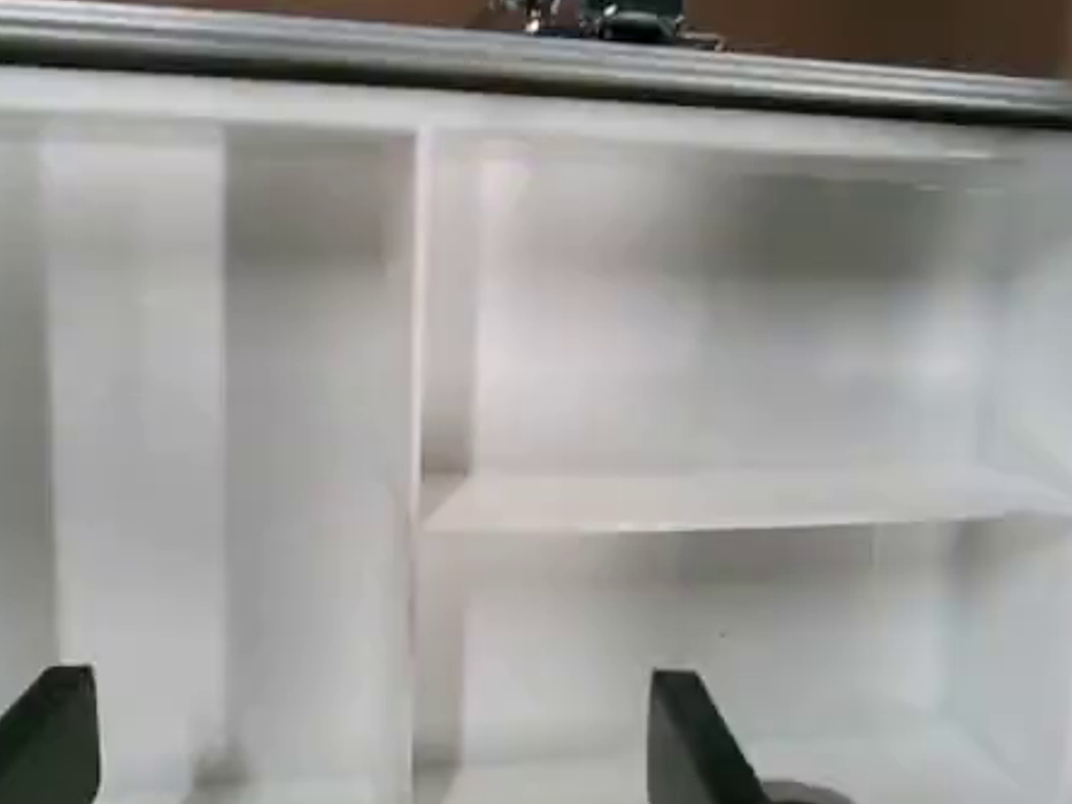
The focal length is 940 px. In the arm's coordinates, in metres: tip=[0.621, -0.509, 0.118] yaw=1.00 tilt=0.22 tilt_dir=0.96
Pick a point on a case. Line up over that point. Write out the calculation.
Case: at (373, 389)
Going straight down, the gripper lands at: (353, 603)
Error right in the picture: about 0.005 m
Error up in the picture: about 0.045 m
Picture right, in the arm's axes = (cos(yaw), sin(yaw)) = (cos(1.00), sin(1.00)) = (0.540, 0.841)
Picture up, in the arm's axes = (-sin(yaw), cos(yaw)) = (-0.841, 0.540)
Move = error right * picture right + error up * picture up = 0.005 * (0.540, 0.841) + 0.045 * (-0.841, 0.540) = (-0.035, 0.029) m
Goal = tip + move = (0.621, -0.509) + (-0.035, 0.029) = (0.586, -0.480) m
Length of the move = sqrt((-0.035)^2 + 0.029^2) = 0.045 m
Lined up before moving (within 0.02 m)? 0.045 >= 0.02, so no
